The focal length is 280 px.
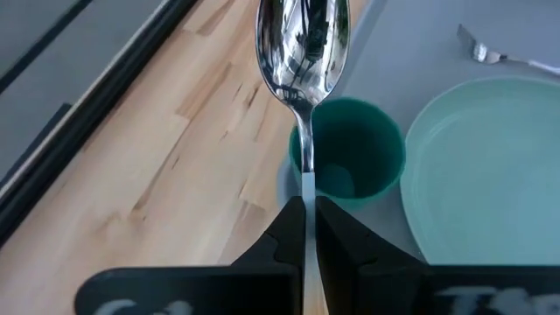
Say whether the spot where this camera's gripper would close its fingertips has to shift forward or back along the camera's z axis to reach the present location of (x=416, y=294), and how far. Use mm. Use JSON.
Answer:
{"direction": "back", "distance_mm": 72}

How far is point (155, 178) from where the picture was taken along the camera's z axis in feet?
0.981

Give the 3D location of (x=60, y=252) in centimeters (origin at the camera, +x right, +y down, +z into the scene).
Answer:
(-21.6, 9.0, 27.3)

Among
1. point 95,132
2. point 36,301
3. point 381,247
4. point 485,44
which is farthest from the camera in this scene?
point 485,44

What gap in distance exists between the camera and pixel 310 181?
0.356 ft

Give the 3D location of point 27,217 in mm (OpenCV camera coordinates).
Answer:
(-261, 58, 287)

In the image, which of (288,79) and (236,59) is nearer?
(288,79)

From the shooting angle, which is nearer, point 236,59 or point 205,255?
point 205,255

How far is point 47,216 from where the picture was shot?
28.7cm

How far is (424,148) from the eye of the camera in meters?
0.288

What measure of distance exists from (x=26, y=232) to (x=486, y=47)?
0.551m

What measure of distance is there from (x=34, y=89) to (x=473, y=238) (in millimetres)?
1843

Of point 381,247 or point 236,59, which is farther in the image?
point 236,59

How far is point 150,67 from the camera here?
13.98 inches

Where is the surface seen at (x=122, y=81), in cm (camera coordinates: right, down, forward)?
(-19.1, -9.4, 33.6)

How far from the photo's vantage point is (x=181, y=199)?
0.289 metres

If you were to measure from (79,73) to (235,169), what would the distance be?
1548 millimetres

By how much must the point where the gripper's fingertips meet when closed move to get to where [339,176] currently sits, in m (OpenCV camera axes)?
(0.047, -0.003, 0.180)

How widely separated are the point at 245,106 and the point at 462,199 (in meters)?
0.249

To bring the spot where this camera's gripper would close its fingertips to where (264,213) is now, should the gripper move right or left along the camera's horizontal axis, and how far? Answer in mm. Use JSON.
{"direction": "left", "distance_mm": 28}

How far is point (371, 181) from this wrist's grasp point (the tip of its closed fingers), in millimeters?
151

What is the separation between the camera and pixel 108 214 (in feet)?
0.937

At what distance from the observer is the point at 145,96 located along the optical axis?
33.9 cm

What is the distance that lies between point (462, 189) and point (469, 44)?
0.192 meters

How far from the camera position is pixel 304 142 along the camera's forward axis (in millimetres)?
109

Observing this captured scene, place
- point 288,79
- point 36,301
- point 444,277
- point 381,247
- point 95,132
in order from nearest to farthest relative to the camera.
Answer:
point 444,277, point 381,247, point 288,79, point 36,301, point 95,132

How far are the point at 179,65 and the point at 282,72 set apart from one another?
0.299 m
